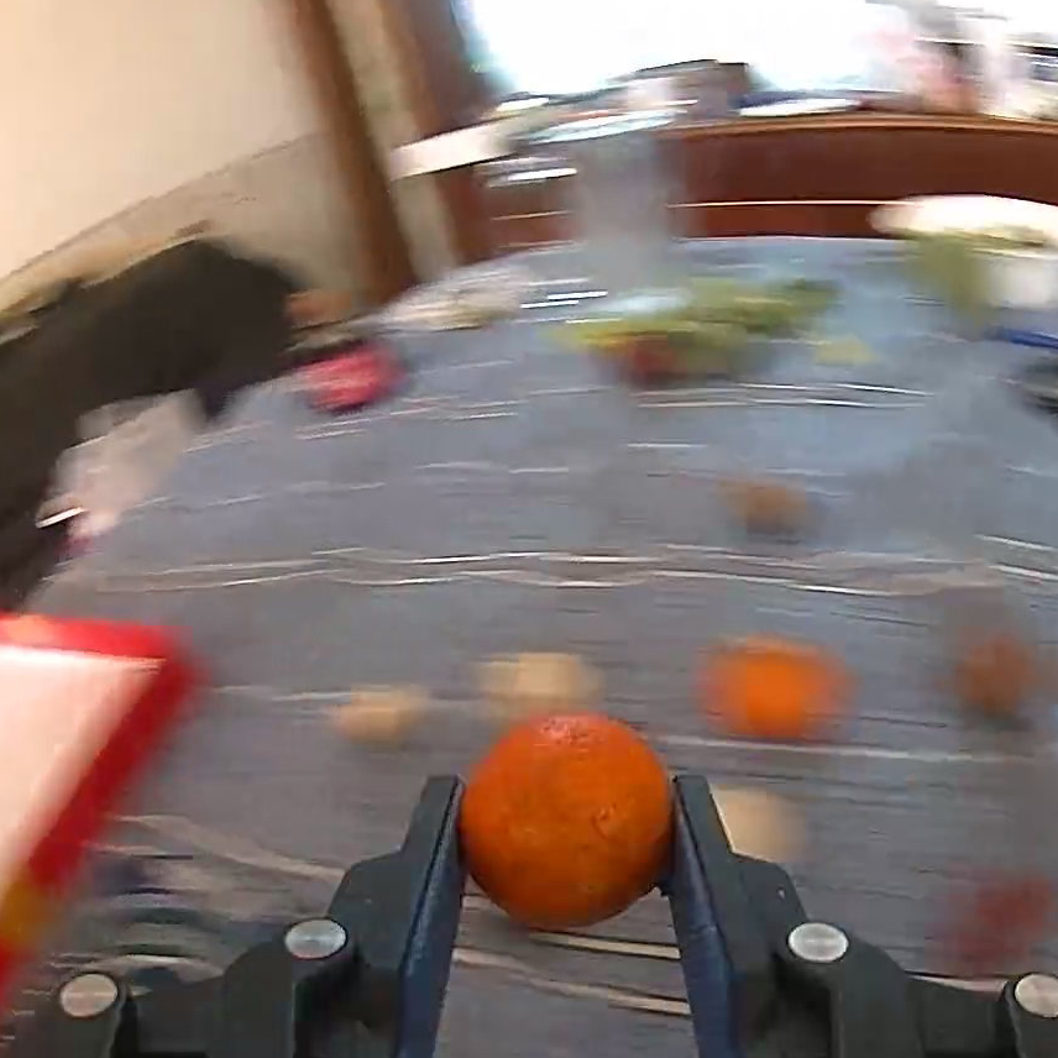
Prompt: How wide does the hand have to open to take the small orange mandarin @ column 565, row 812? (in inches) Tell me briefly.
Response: It's about 1.2 inches across.

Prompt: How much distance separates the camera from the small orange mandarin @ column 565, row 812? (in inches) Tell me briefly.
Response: Approximately 4.0 inches.

